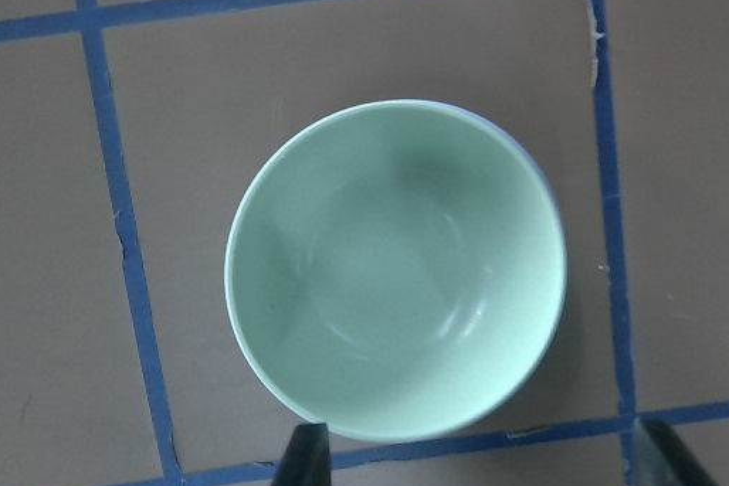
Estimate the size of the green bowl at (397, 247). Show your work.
Actual size: about 14.0 cm
Edge pixels: (225, 292), (564, 249)
Size in the image = sqrt((564 - 225)^2 + (292 - 249)^2) = 342 px
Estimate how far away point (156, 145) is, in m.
0.32
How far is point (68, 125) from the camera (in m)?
0.32
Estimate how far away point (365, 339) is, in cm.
31.6
